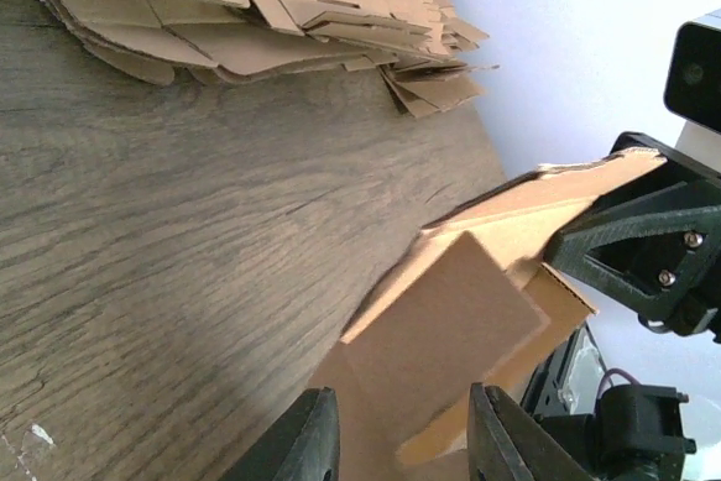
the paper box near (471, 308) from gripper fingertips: 42 mm
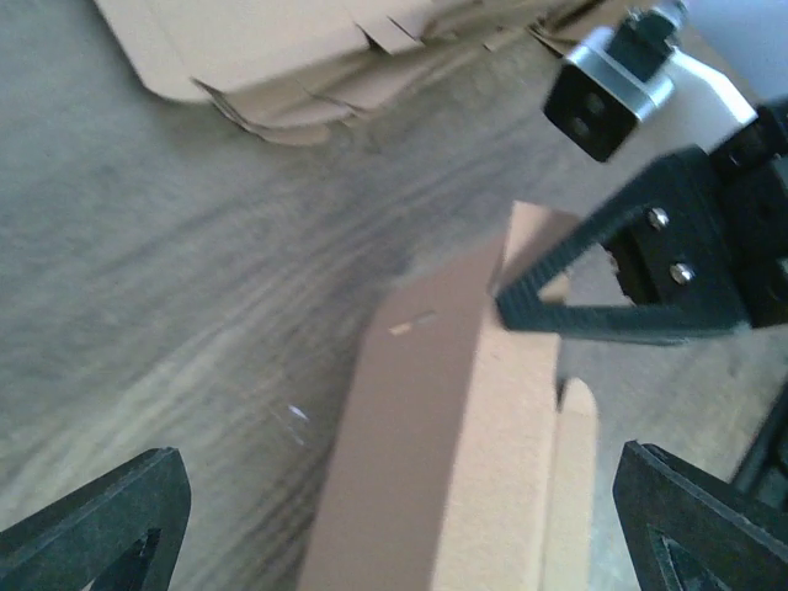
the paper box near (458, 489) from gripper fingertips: 68 mm
